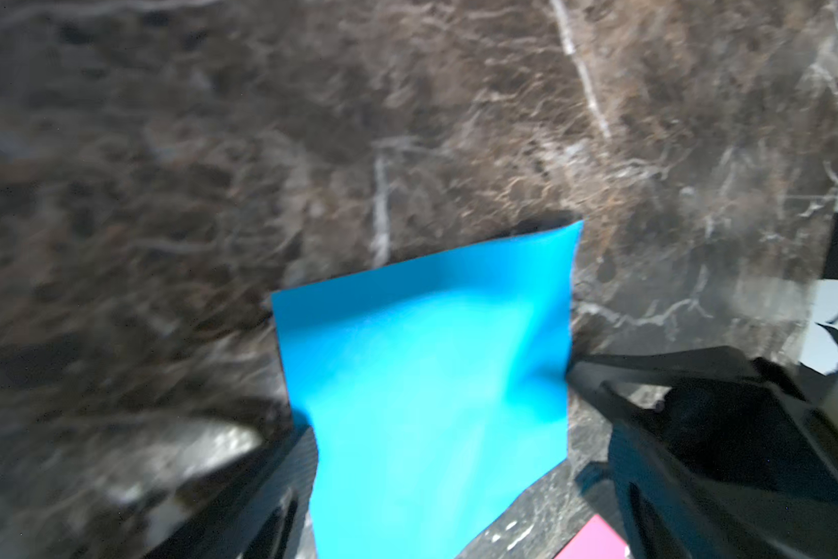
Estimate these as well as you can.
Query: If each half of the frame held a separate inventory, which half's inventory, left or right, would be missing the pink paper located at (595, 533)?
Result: left
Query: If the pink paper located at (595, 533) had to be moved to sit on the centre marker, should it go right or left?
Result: left
